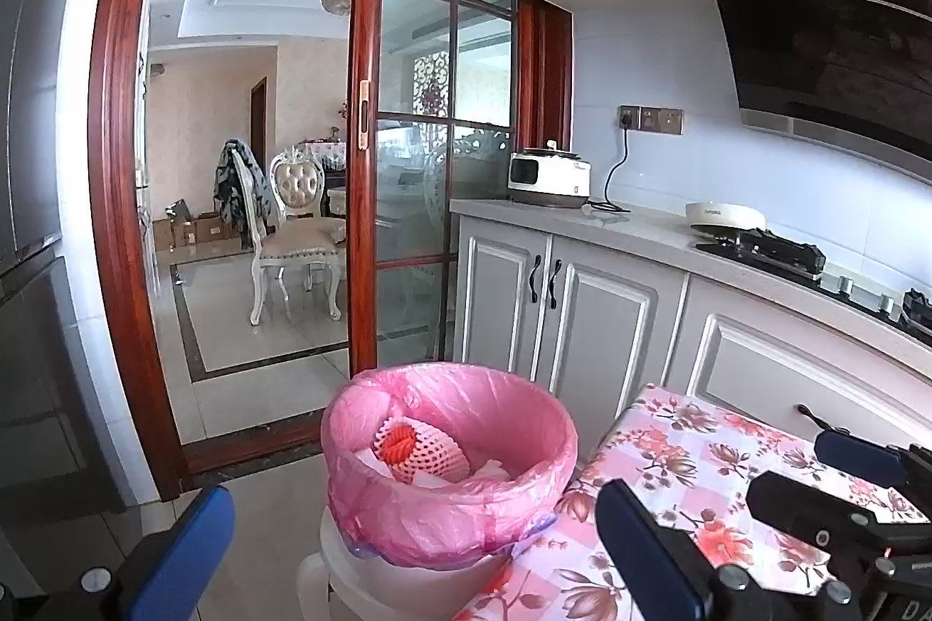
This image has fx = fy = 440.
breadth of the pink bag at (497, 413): 22 centimetres.
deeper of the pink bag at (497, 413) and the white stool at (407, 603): The pink bag.
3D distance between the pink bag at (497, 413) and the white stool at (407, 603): 25 centimetres.
